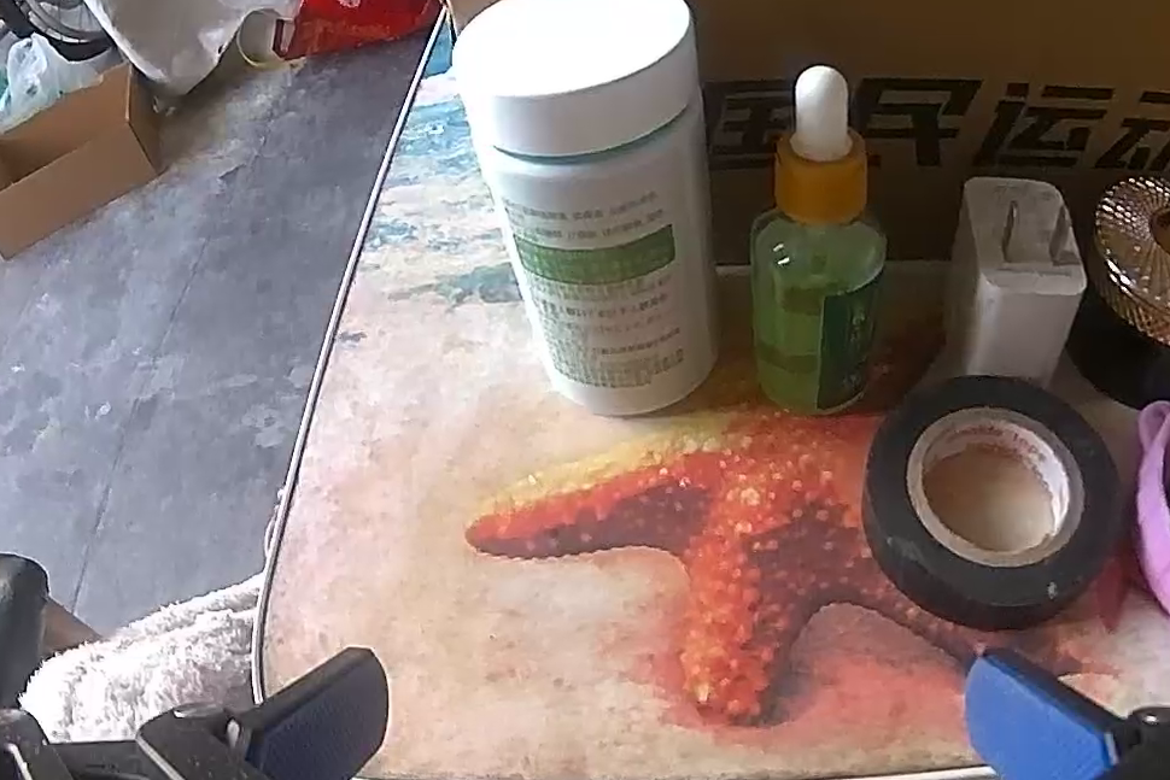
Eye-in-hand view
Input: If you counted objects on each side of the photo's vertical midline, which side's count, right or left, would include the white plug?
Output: right
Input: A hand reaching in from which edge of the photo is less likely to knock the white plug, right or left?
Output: left
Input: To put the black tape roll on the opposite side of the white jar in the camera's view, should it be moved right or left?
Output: left
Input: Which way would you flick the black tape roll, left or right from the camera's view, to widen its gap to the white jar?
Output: right
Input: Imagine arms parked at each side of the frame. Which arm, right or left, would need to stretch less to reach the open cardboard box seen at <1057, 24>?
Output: right
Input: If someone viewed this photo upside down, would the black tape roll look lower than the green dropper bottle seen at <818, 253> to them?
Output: no
